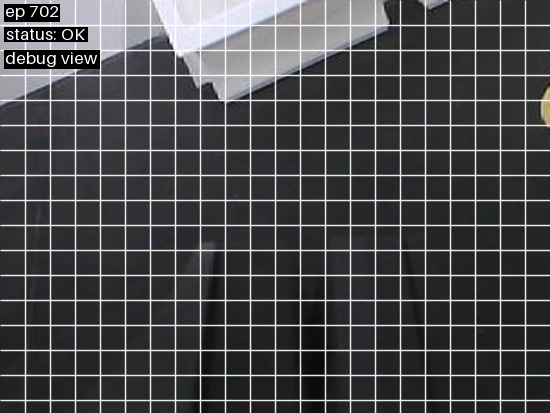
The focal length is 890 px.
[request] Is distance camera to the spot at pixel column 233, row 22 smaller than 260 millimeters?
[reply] no
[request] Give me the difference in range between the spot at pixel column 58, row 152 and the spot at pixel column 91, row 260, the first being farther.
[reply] That's about 143 millimeters.
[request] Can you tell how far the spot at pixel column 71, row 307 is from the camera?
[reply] Roughly 483 millimeters from the viewpoint.
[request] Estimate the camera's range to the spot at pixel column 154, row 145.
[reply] It's roughly 606 millimeters from the lens.
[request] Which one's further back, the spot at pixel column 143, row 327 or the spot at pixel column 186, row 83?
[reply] The more distant is the spot at pixel column 186, row 83.
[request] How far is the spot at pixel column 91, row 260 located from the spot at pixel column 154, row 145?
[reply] 118 millimeters
